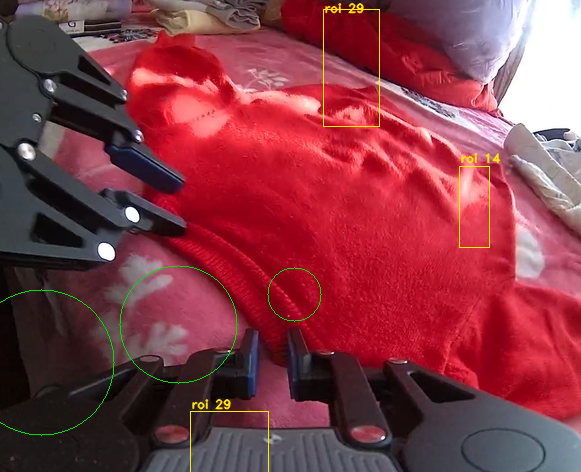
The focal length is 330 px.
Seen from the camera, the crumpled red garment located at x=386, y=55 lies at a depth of 56.2 centimetres.
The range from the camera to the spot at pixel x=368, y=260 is 20.0 centimetres.
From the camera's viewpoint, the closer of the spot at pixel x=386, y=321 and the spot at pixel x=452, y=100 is the spot at pixel x=386, y=321.
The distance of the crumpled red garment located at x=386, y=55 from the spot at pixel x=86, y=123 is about 59.7 centimetres.
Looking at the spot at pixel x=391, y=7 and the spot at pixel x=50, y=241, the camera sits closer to the spot at pixel x=50, y=241.
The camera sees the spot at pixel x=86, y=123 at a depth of 13.1 centimetres.
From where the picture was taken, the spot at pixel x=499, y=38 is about 54.0 centimetres away.
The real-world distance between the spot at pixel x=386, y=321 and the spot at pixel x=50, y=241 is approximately 16.5 centimetres.
